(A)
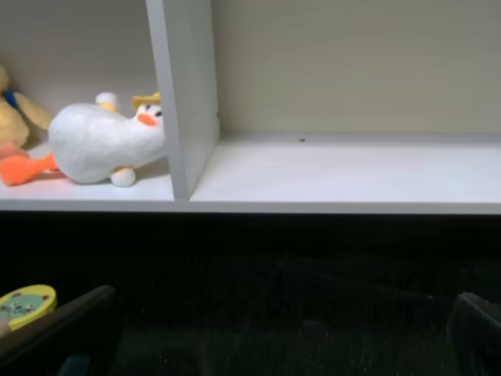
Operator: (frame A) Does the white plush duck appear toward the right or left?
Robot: Left
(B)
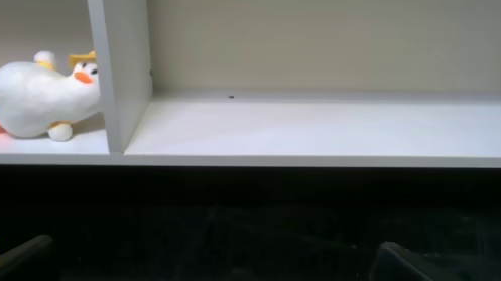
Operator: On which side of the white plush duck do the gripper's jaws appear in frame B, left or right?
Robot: Right
